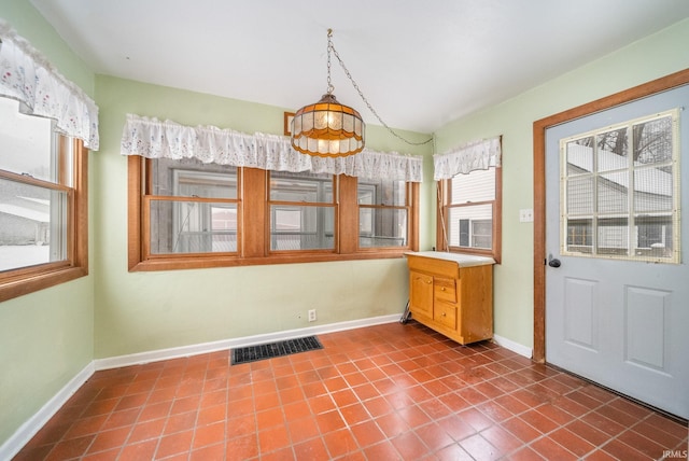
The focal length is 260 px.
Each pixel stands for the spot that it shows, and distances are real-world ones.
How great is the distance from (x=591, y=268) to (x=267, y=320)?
2.92 m

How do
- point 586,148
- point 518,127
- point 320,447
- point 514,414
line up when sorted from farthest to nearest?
point 518,127 > point 586,148 > point 514,414 > point 320,447

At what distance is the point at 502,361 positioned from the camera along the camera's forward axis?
7.79ft

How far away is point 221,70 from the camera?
2172 mm

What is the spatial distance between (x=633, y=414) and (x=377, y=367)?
169 cm

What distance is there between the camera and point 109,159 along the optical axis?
7.41ft

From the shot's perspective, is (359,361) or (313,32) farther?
(359,361)

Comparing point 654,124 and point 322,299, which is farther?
point 322,299

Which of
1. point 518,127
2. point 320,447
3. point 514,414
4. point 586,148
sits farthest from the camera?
point 518,127

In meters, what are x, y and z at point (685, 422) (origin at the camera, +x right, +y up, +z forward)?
(2.09, -1.18, 1.60)

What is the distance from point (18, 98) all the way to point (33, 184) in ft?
1.96

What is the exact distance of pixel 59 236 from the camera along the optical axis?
1940 millimetres

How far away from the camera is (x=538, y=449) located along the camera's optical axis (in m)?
1.42

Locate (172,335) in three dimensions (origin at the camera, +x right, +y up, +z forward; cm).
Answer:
(-160, -98, 244)

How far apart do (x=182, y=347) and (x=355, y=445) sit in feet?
6.18

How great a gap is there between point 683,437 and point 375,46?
305 cm

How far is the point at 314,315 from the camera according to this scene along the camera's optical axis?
2.94 m

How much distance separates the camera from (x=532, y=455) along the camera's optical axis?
139 cm

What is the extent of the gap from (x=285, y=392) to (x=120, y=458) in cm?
92

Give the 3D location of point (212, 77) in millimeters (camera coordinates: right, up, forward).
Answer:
(-1143, 1330, 2266)

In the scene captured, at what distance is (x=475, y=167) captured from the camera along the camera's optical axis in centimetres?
286

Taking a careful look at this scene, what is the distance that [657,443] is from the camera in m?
1.46

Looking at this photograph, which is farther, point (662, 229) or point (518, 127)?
point (518, 127)
